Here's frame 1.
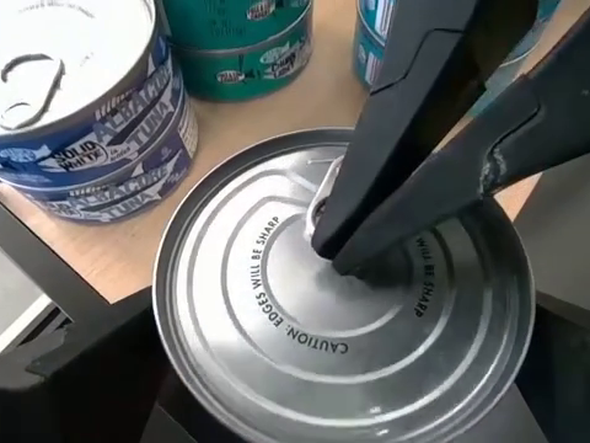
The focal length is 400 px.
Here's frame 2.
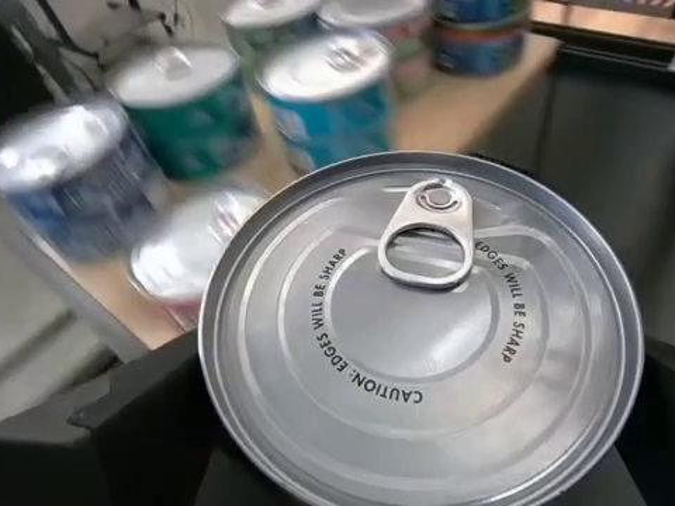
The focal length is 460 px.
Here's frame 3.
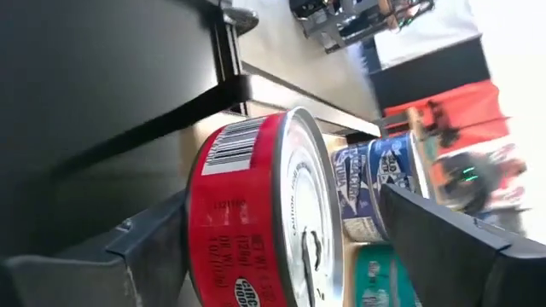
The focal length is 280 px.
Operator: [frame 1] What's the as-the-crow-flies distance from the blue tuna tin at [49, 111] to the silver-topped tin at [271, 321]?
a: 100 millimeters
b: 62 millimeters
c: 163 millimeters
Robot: a
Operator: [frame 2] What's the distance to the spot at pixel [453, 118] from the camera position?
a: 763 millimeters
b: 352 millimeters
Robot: b
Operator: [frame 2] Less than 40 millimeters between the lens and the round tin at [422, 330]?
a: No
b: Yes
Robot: a
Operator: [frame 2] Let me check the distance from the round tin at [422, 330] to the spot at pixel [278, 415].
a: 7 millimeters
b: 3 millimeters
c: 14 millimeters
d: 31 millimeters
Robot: d
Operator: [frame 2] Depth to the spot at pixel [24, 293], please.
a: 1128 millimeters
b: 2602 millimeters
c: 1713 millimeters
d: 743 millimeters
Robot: c
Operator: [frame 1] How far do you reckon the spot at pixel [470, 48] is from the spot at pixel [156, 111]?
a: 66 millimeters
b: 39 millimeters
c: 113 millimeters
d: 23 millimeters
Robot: c
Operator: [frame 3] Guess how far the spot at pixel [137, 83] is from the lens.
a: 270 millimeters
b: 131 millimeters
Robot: a
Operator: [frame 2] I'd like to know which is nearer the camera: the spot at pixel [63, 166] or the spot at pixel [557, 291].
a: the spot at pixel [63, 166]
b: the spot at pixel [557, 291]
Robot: b
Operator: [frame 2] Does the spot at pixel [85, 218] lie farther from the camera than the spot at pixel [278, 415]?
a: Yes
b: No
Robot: a
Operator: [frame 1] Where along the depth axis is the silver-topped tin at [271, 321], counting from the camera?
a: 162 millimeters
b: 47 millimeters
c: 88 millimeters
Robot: c
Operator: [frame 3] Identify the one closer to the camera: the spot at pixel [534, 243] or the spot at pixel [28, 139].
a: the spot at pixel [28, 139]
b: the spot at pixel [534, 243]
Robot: b
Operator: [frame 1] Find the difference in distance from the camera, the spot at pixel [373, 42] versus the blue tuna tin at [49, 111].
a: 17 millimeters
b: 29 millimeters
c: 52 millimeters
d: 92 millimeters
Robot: c
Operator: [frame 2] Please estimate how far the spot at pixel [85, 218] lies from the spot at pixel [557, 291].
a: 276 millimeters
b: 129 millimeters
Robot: a
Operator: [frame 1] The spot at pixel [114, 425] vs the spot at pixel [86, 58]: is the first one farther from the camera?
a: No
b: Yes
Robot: a
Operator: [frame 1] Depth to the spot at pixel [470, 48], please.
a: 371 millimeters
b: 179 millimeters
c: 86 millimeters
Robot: c
